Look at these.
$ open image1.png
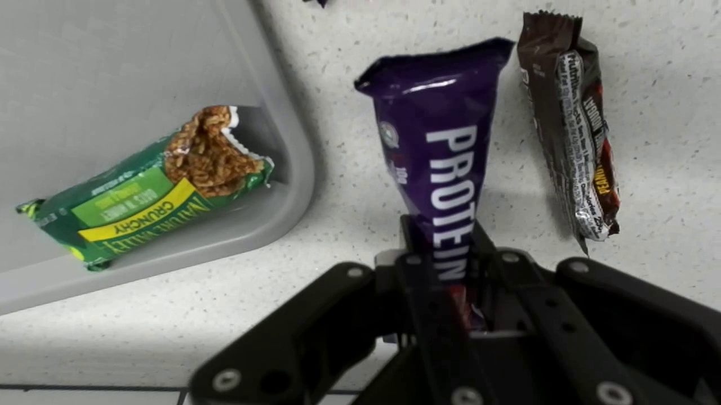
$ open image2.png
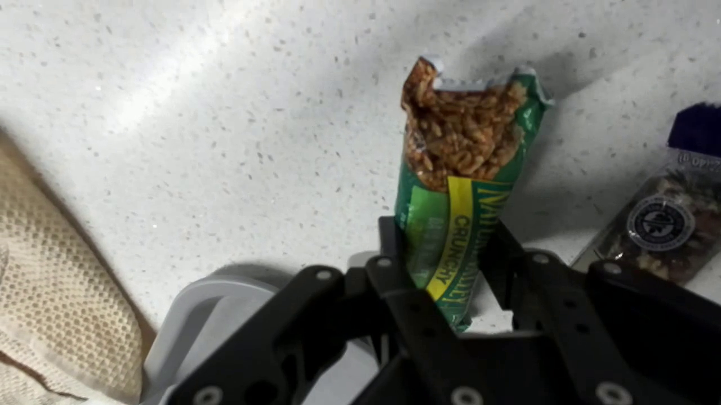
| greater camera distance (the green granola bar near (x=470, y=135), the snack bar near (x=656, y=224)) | The snack bar |
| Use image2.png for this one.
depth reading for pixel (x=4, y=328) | 10.5 inches |
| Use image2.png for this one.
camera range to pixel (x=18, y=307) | 10.5 inches |
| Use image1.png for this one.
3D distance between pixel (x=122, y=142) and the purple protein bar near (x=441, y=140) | 6.6 inches |
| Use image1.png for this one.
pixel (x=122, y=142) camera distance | 8.0 inches |
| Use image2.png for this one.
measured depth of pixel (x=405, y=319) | 3.6 inches |
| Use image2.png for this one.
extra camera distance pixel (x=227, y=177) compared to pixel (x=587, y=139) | 2.0 inches |
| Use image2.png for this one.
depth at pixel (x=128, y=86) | 7.6 inches |
